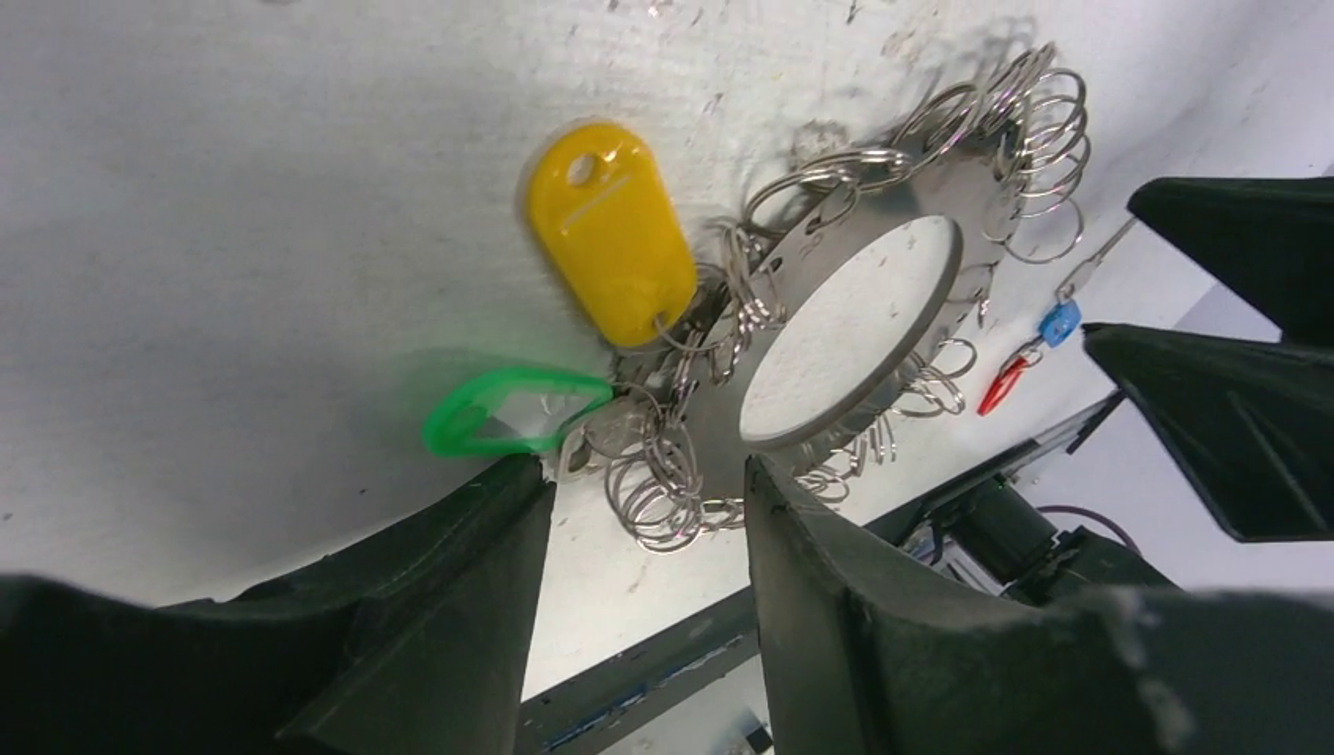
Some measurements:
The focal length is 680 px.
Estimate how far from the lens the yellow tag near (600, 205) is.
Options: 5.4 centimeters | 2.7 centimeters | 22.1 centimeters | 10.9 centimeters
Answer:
10.9 centimeters
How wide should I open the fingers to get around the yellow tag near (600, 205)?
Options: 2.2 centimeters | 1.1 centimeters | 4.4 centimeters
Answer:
2.2 centimeters
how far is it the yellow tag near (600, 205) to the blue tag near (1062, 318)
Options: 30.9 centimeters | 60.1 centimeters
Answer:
30.9 centimeters
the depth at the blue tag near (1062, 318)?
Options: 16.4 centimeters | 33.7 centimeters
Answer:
33.7 centimeters
